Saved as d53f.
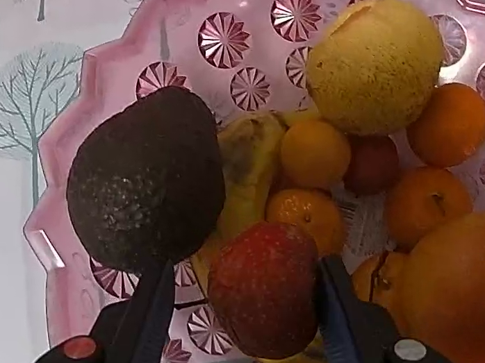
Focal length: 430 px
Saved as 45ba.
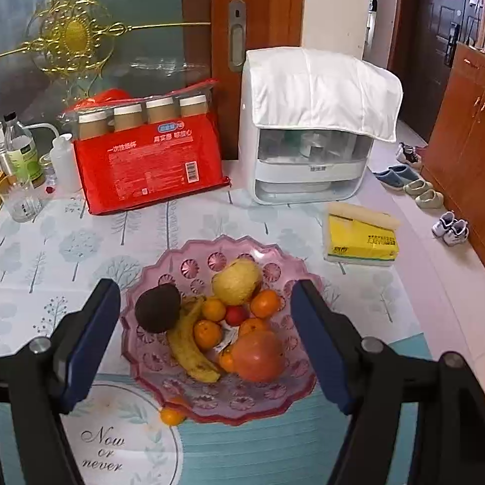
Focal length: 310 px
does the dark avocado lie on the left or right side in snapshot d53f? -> left
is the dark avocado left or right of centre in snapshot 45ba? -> left
